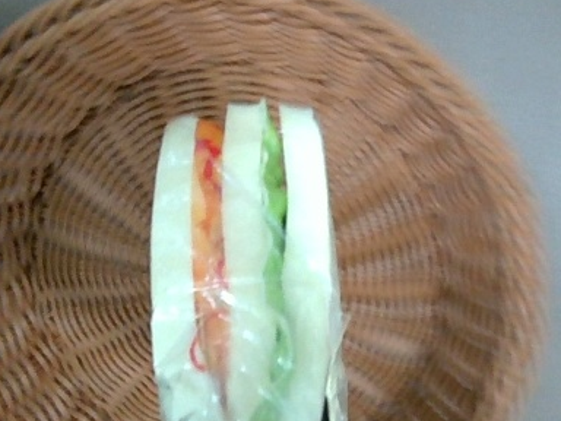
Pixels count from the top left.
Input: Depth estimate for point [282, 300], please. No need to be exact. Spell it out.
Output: one hundred thirty millimetres
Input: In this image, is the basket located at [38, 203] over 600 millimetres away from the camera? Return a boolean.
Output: false
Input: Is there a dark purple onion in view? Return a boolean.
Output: false
